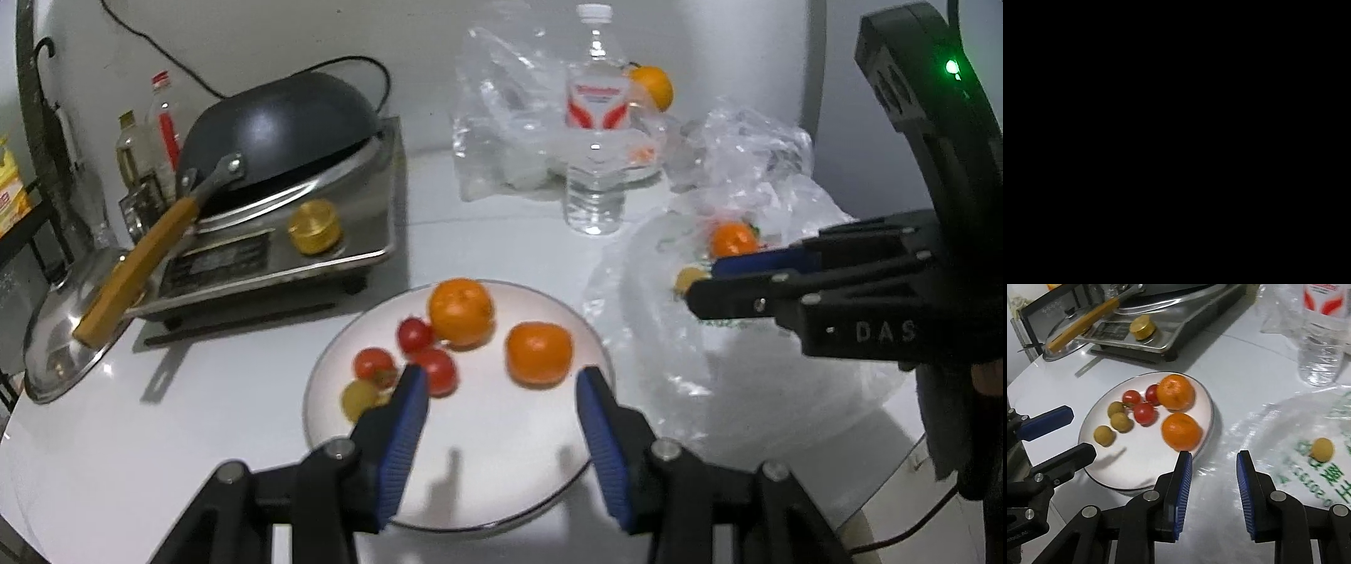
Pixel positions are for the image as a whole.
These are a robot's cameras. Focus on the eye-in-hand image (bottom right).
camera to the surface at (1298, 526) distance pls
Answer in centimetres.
5.9 centimetres

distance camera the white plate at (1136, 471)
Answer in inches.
9.1 inches

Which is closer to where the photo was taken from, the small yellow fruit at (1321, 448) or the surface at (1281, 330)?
the small yellow fruit at (1321, 448)

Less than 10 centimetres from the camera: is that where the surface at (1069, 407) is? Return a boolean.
false

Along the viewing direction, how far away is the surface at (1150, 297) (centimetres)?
37.9 centimetres

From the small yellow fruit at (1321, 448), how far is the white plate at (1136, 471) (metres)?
0.202 metres

